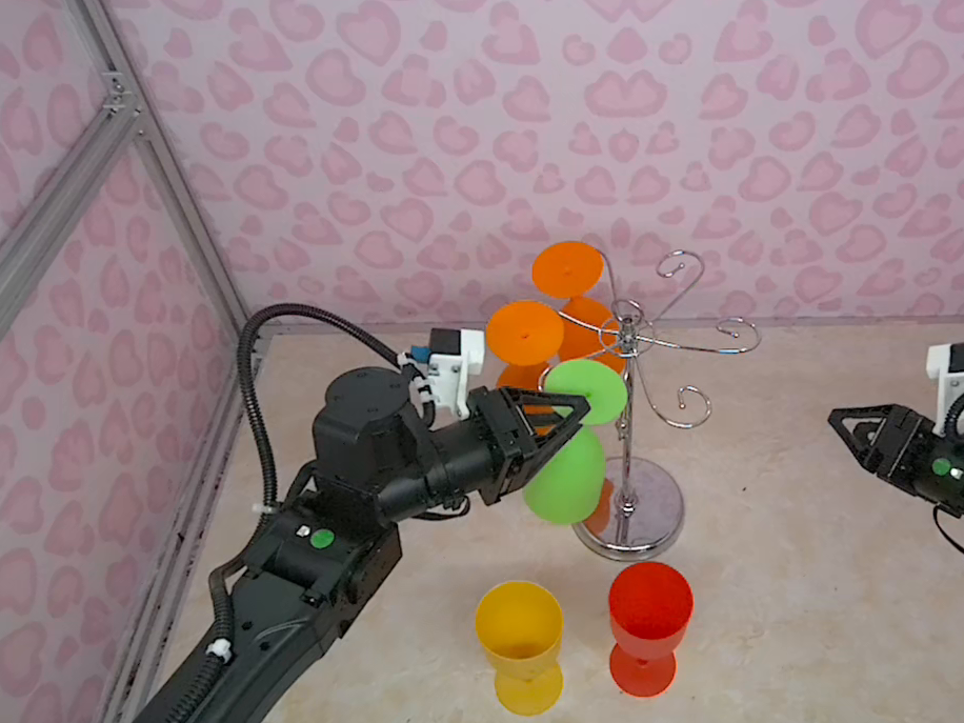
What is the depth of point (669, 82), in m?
0.973
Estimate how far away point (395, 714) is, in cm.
86.1
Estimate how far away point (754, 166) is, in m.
1.064
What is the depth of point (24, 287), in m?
0.746
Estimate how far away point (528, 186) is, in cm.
107.8
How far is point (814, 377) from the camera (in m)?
1.170
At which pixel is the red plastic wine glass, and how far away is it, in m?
(649, 606), 0.764 m
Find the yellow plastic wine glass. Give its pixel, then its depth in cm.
(520, 628), 79.6 cm
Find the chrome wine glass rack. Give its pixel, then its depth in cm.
(633, 520), 101.4 cm
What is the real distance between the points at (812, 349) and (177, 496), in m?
0.946
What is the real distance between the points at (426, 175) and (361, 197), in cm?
10.0
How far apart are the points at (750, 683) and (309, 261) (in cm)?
83.7
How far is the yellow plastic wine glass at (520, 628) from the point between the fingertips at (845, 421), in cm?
38.9
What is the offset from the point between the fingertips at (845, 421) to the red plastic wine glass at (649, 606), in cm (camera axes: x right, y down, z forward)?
-19.9, 17.9, -2.8
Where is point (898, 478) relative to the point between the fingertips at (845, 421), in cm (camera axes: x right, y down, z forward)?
1.4, 4.7, -9.7
